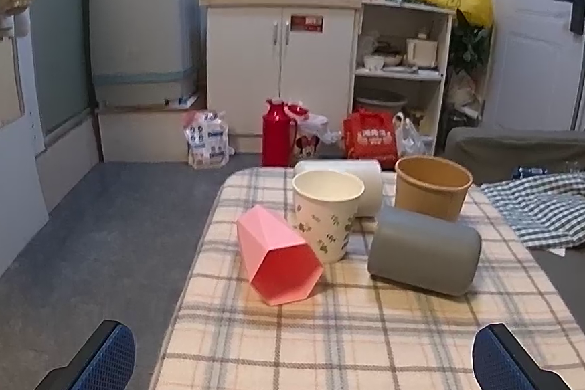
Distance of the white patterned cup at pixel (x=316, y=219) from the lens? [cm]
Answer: 41.0 centimetres
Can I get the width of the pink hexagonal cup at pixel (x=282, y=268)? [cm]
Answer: 5.9 centimetres
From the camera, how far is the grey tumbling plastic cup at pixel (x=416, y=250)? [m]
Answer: 0.375 metres
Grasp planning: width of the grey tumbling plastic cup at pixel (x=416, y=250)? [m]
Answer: 0.069 metres
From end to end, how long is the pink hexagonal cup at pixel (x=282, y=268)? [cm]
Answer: 10.6 centimetres
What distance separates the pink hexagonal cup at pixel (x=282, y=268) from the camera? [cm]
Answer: 36.2 centimetres
